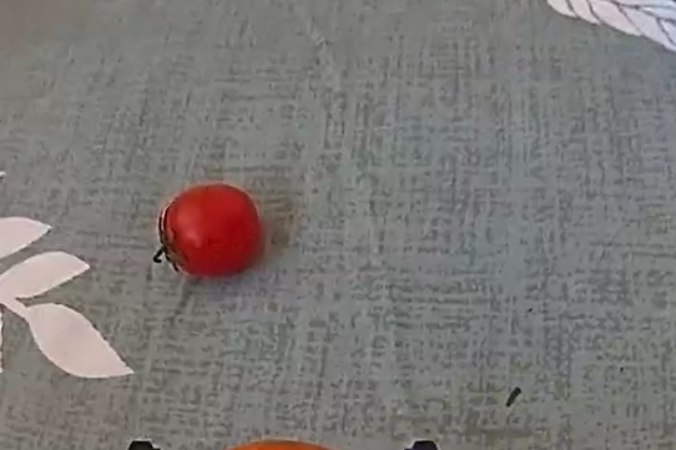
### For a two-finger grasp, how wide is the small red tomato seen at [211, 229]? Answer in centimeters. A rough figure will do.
It's about 3 centimeters across.

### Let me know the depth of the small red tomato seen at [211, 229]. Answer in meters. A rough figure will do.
Estimated at 0.21 meters.

